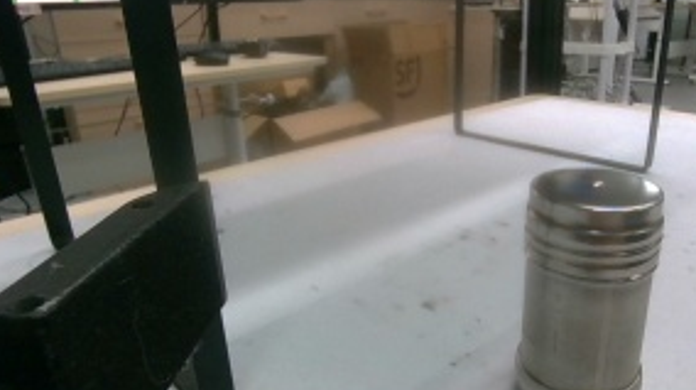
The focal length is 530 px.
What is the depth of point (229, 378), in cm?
18.2
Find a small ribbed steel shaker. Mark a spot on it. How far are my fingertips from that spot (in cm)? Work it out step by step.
Where the fingertips would meet: pixel (475, 212), depth ≈ 11.2 cm
Small ribbed steel shaker: pixel (594, 224), depth ≈ 14.9 cm
Ahead = object depth − fingertip depth = 14.9 − 11.2 = 3.7 cm
Right of the fingertips ≈ 3.7 cm
Down from the fingertips ≈ 0.6 cm
Distance = √(ahead² + right² + down²) = √(3.7² + 3.7² + 0.6²) = 5.3 cm
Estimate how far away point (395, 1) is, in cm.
304.9
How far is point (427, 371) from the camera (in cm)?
20.3
